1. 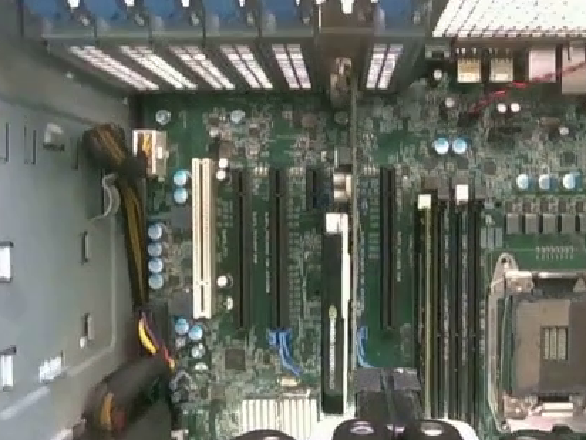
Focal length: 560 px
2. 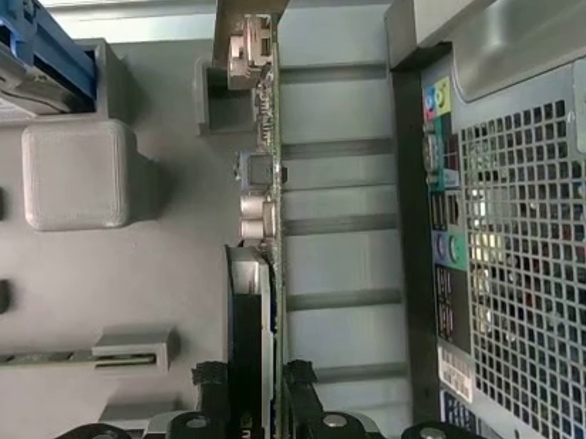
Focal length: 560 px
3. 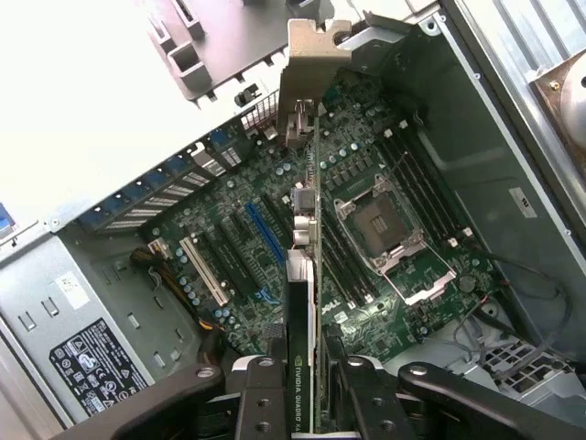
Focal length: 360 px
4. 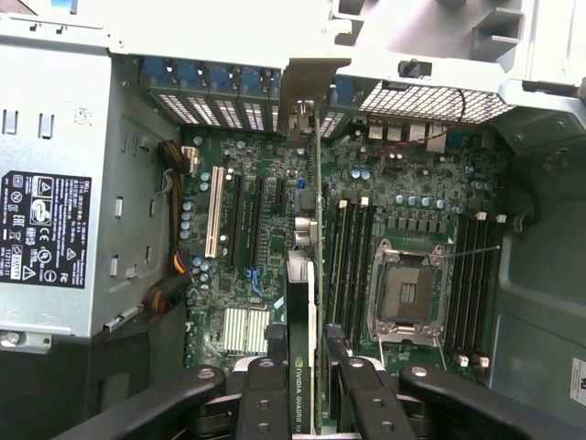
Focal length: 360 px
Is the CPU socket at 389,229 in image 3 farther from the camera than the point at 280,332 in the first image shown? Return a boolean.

True

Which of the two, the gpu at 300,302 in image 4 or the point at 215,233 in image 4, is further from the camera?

The point at 215,233 in image 4

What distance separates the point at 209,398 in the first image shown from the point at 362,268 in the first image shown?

11.3 centimetres

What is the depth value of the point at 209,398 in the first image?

32.3 centimetres

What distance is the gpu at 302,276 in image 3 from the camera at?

13.9 centimetres

